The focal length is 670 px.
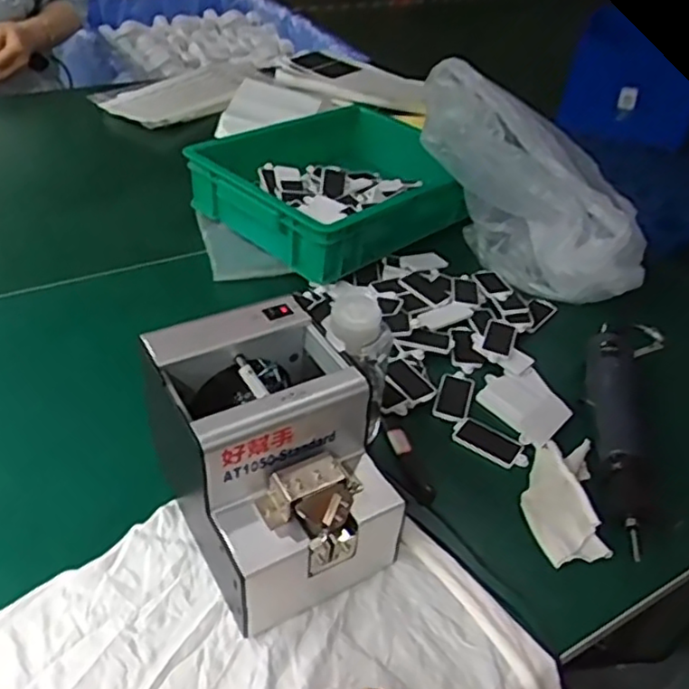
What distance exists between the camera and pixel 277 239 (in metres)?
0.768

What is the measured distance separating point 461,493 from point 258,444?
210mm

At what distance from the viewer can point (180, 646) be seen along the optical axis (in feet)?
1.476

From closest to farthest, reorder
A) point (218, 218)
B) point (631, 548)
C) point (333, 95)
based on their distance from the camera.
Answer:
point (631, 548) → point (218, 218) → point (333, 95)

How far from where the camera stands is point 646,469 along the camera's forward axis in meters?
0.574

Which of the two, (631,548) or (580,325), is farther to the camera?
(580,325)

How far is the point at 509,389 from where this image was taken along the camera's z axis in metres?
0.656

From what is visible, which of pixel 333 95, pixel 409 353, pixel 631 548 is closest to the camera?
pixel 631 548

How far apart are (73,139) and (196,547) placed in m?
0.815

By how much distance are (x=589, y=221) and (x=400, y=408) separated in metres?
0.313

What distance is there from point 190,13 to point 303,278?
4.083 feet

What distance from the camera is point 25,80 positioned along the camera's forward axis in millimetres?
1218

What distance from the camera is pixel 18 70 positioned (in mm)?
1155

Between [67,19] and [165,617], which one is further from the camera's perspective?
[67,19]

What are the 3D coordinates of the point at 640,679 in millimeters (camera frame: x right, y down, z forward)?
(380, 429, 844)

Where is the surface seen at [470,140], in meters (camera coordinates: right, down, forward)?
(0.138, -0.223, 0.730)

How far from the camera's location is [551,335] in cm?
74.8

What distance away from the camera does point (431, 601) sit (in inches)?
19.15

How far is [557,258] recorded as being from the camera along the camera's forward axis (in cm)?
75.0

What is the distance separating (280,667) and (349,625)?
0.183 feet

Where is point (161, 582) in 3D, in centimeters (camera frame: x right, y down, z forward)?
(-13.3, 17.3, 48.5)

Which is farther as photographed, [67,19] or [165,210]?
[67,19]

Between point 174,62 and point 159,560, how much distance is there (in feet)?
4.423
